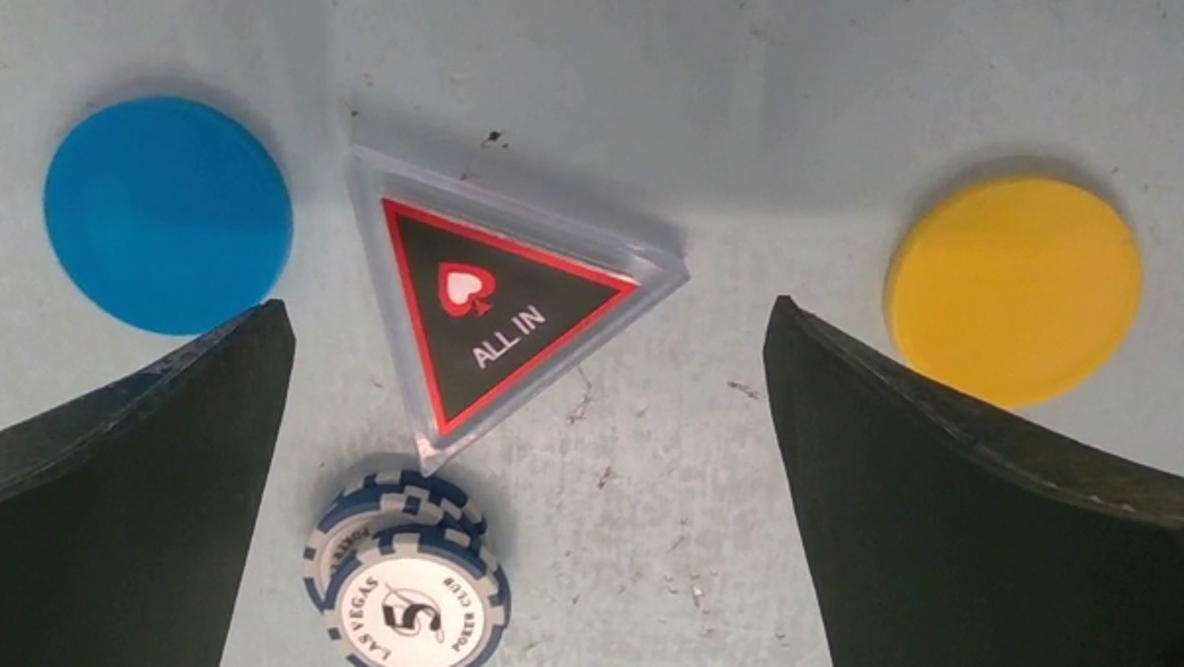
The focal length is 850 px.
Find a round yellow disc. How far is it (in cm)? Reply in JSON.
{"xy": [1015, 288], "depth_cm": 17.3}
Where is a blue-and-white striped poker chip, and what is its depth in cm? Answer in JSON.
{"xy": [415, 589], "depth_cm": 18.3}
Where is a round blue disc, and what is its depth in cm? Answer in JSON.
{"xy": [166, 211], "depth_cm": 17.3}
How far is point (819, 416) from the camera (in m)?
0.122
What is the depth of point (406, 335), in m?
0.181
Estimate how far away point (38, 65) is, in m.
0.167
